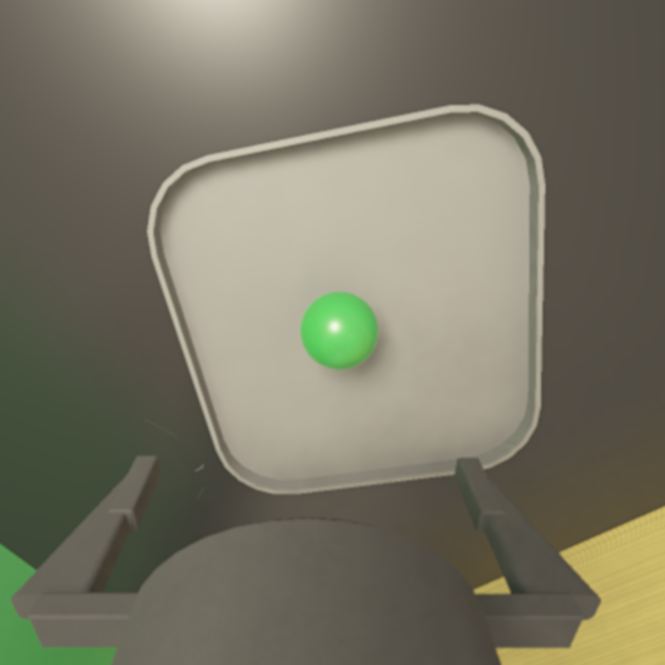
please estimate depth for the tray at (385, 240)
Approximately 8.7 in.
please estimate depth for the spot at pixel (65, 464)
Approximately 11.0 in.
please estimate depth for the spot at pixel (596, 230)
Approximately 8.9 in.
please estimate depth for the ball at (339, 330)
Approximately 7.9 in.
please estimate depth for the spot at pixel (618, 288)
Approximately 9.4 in.
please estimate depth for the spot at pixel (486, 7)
Approximately 7.3 in.
